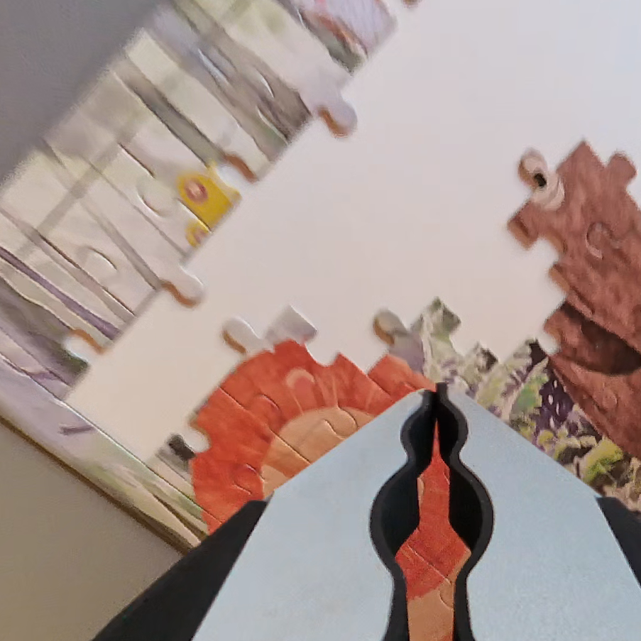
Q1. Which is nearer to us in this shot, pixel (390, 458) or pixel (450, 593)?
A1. Pixel (390, 458) is closest.

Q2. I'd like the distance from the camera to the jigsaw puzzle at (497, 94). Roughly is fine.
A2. Roughly 19 cm.

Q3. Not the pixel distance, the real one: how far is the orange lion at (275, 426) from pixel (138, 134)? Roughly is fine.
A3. The distance is about 9 cm.

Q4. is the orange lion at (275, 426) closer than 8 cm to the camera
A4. no

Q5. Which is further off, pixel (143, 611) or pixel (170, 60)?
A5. That's pixel (170, 60).

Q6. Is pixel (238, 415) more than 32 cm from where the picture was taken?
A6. no

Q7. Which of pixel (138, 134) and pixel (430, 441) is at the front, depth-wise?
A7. The closer one is pixel (430, 441).

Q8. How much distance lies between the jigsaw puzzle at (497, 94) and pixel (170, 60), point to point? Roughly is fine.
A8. I'd say 9 cm.

